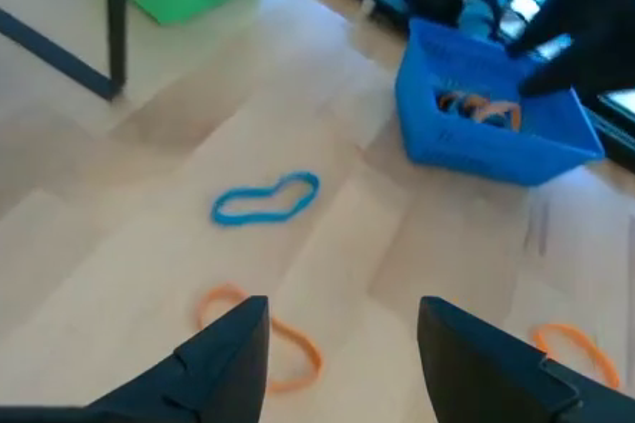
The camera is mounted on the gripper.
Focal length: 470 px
Would the blue bin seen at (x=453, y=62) remain out ahead of the end effector after it moves 200 millimetres forward? Format: JSON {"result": true}
Measure the sideways offset of the blue bin from the jaws. Answer in mm. Format: JSON Use signs: + is right. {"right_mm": 121}
